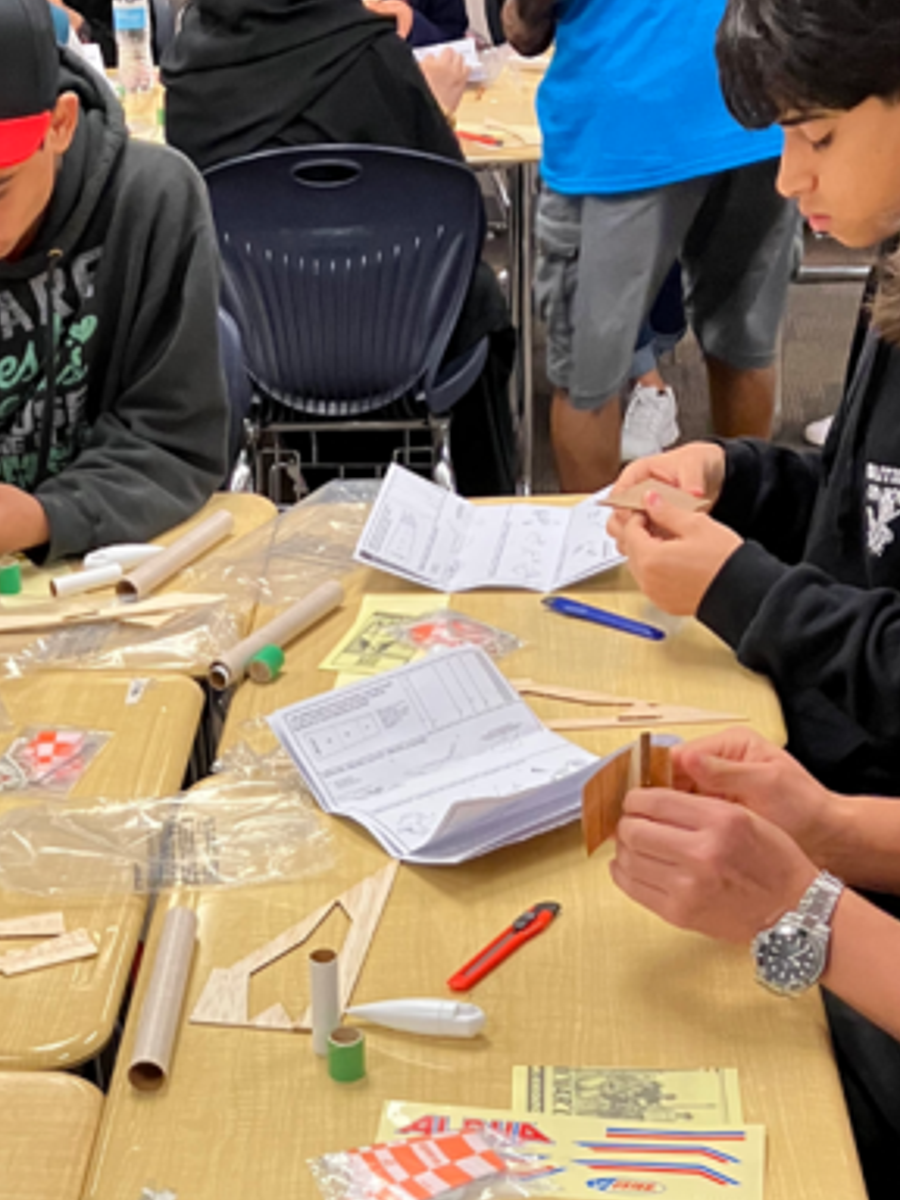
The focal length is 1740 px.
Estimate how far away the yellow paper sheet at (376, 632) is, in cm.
174.8
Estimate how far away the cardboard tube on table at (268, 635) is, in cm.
174.5
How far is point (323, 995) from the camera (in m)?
1.19
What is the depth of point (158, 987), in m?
1.25
